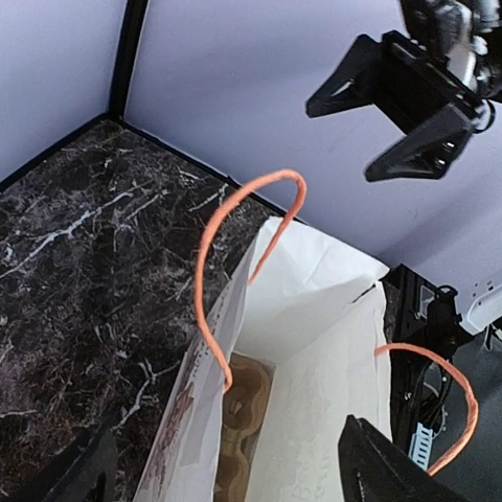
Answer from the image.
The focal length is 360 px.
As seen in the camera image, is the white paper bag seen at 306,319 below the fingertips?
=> no
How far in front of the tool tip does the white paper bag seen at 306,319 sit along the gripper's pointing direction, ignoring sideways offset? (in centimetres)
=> 22 centimetres
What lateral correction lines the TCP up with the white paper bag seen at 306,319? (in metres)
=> 0.08 metres right
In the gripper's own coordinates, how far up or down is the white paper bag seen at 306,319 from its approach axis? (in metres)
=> 0.11 metres down
